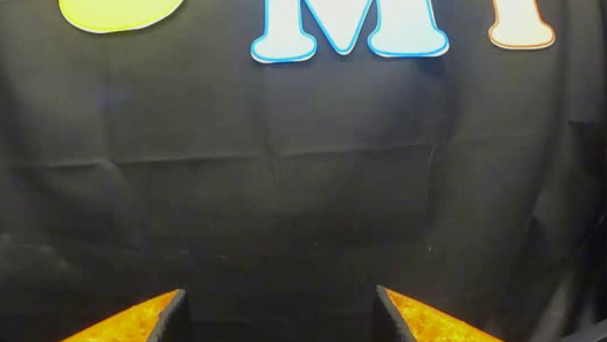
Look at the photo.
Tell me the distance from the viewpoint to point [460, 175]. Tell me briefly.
The distance from the camera to point [460, 175] is 0.668 m.
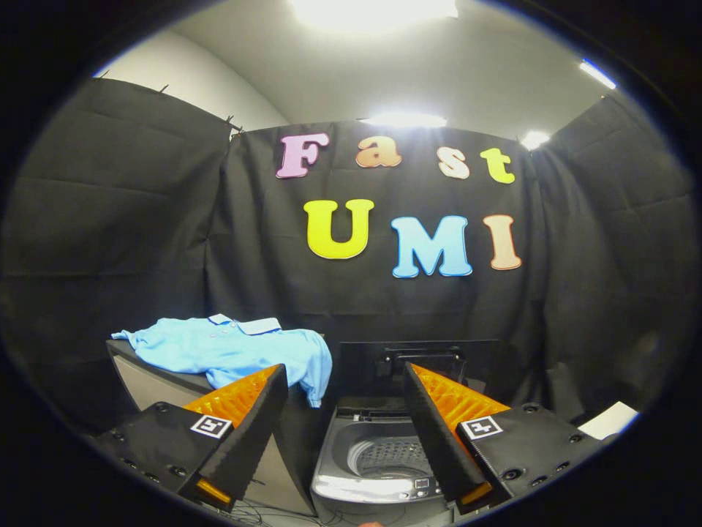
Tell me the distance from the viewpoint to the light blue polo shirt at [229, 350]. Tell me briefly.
The distance from the camera to the light blue polo shirt at [229, 350] is 0.306 m.
